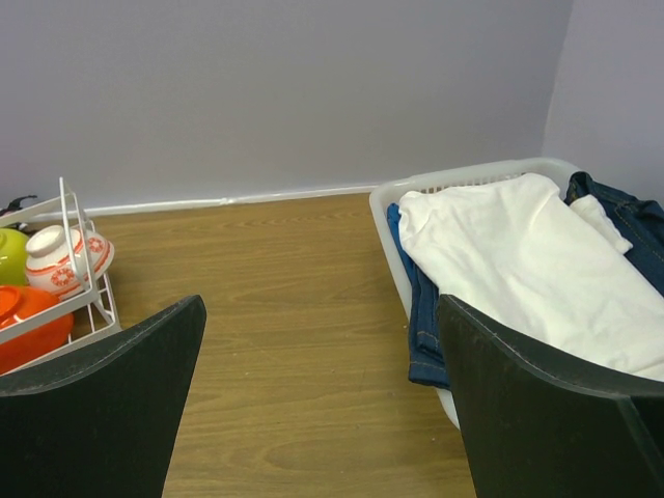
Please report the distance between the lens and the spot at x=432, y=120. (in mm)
~662 millimeters
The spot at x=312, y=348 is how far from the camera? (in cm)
~47.3 centimeters
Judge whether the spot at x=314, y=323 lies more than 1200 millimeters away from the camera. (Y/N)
N
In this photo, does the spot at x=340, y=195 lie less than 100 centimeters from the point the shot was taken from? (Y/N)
Y
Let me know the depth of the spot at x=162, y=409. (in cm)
~11.4 centimeters
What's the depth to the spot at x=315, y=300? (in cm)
~52.9 centimeters
